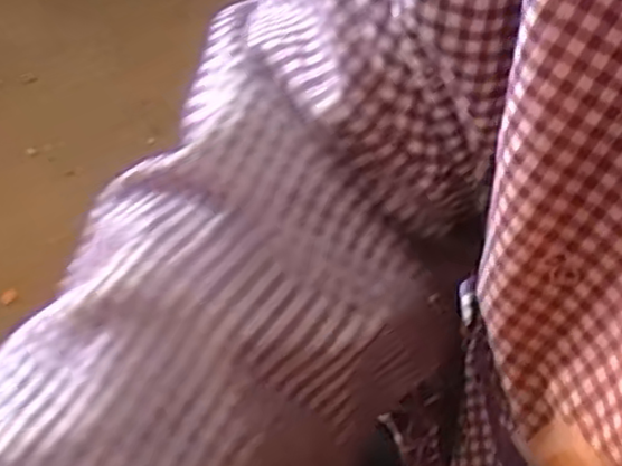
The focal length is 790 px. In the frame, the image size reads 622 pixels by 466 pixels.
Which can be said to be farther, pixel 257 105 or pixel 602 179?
pixel 257 105

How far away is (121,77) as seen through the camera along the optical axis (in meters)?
1.088

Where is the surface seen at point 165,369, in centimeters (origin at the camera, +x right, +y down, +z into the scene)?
(-4.3, 4.1, 26.0)

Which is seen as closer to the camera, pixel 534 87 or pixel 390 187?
pixel 534 87

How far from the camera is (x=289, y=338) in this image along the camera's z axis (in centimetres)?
26.5

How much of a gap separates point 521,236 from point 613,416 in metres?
0.054

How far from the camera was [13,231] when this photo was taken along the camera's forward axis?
3.218 feet

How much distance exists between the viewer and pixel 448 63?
0.686 ft

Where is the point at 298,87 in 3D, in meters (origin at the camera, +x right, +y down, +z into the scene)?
(-0.004, -0.048, 0.259)

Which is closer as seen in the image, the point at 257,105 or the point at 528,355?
the point at 528,355

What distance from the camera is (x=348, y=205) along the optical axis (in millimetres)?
271

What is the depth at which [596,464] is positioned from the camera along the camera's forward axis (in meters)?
0.223

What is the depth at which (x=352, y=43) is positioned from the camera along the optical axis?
0.788ft

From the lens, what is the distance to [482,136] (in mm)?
230

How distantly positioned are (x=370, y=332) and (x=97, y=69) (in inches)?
35.88

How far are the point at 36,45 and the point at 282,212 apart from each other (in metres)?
0.943

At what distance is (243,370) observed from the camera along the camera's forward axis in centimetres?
26.0

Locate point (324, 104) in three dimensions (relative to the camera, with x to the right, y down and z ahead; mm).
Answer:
(5, -41, 252)

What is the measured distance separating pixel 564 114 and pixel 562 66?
0.042ft

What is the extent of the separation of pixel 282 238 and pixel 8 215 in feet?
2.626

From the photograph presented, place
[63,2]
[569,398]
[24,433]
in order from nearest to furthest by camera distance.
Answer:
[569,398] < [24,433] < [63,2]

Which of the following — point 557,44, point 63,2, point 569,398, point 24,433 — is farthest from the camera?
point 63,2

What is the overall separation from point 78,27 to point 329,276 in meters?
0.969
